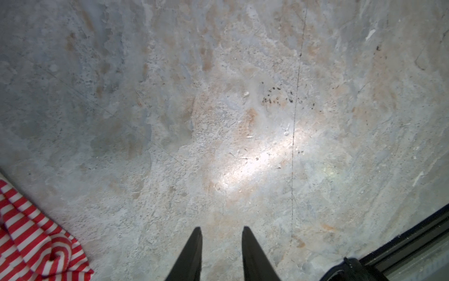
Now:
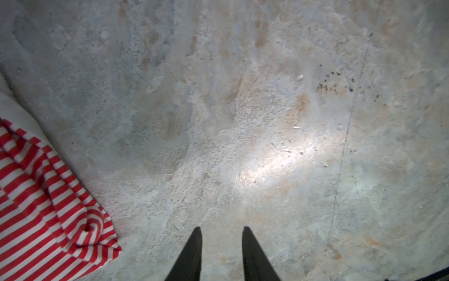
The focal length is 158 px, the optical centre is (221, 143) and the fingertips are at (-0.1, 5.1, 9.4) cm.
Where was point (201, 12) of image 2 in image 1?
[148, 43]
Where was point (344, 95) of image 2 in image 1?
[286, 105]
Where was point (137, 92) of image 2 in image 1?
[94, 119]
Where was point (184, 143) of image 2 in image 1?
[147, 162]
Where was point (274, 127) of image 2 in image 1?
[230, 138]
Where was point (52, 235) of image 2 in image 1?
[13, 270]
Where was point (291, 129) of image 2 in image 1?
[244, 139]
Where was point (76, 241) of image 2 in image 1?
[41, 272]
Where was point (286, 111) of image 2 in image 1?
[238, 124]
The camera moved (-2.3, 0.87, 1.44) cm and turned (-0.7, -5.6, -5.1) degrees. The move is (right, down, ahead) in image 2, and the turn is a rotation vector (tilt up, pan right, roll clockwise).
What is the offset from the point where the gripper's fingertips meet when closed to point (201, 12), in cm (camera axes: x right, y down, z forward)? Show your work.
Match in image 1: (148, 43)
Lens distortion: small
With the camera's turn undone = (148, 43) rotated by (0.7, 5.6, 5.1) degrees = (174, 39)
Disparity in x = 174 - 201 = -27 px
Pixels from centre = 174 - 221 = -47 px
Depth = (focal length * move right - pixels from centre * move ahead) / disparity = (158 * (-2.3) - (-47) * 1.44) / (-27) = (-363.4 - (-67.68)) / (-27) = -295.72 / (-27) = 11.0 cm
Right of the camera ≈ -1.4 cm
Down from the camera ≈ -8.6 cm
From the fingertips = (right, down, depth) - fingertips = (-1.4, -8.6, 11.0) - (-0.1, 5.1, 9.4) = (-1.3, -13.7, 1.6) cm
Between the fingers? no
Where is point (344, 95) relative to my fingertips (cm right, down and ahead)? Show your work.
Match in image 1: (286, 105)
Lens distortion: small
With the camera's turn undone = (286, 105) rotated by (0.7, 5.6, 5.1) degrees = (309, 108)
Disparity in x = 309 - 344 = -35 px
Pixels from centre = 309 - 221 = 88 px
Depth = (focal length * move right - pixels from centre * move ahead) / disparity = (158 * (-2.3) - 88 * 1.44) / (-35) = (-363.4 - 126.72) / (-35) = -490.12 / (-35) = 14.0 cm
Right of the camera ≈ 10.9 cm
Down from the camera ≈ -4.0 cm
From the fingertips = (right, down, depth) - fingertips = (10.9, -4.0, 14.0) - (-0.1, 5.1, 9.4) = (11.0, -9.1, 4.6) cm
Between the fingers? no
